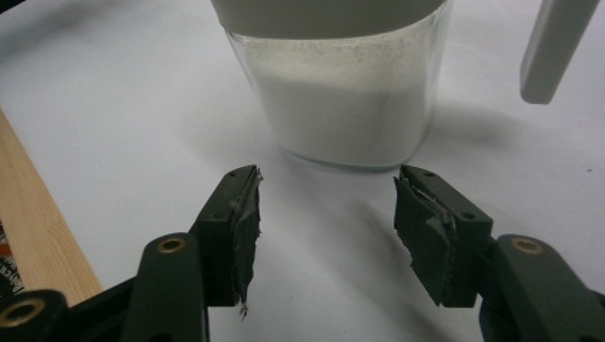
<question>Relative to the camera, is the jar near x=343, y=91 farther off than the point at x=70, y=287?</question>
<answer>no</answer>
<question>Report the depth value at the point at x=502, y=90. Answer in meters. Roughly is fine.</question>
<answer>It's about 0.15 meters away.</answer>
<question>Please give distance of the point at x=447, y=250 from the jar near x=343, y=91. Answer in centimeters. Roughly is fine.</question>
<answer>Roughly 6 centimeters in a straight line.</answer>
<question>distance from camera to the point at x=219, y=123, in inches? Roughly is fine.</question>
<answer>Maybe 7 inches.</answer>
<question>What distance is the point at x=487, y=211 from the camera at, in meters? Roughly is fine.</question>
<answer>Roughly 0.12 meters from the viewpoint.</answer>
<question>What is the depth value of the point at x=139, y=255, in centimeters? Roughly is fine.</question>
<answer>The depth is 14 centimeters.</answer>
